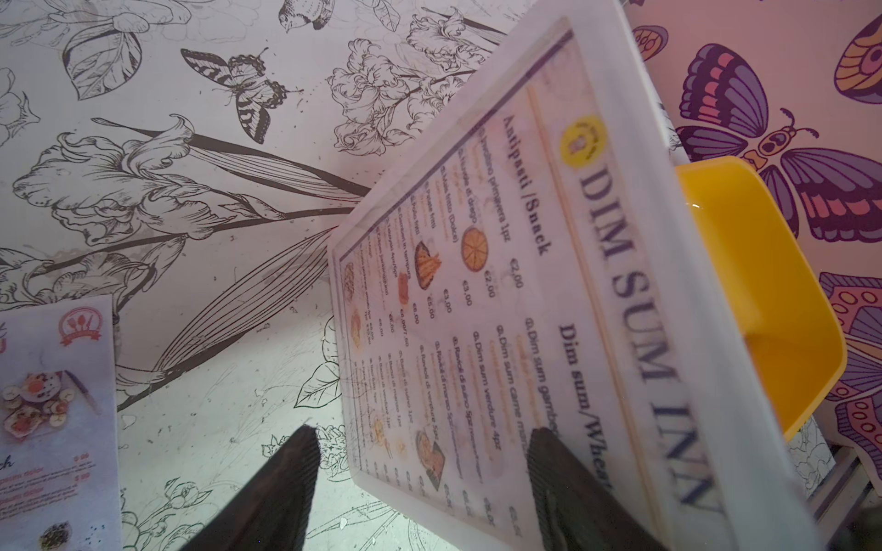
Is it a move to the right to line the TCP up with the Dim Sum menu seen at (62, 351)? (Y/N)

N

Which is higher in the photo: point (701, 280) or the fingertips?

point (701, 280)

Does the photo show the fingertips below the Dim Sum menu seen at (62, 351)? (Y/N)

Y

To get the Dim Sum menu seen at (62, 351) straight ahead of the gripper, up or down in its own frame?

down

